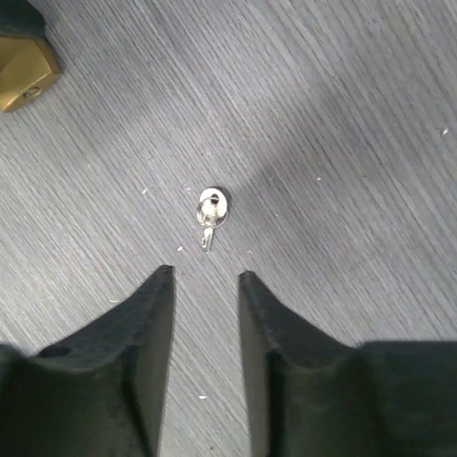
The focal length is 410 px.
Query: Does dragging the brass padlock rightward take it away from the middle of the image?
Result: No
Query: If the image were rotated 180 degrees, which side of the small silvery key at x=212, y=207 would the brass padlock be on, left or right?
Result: Right
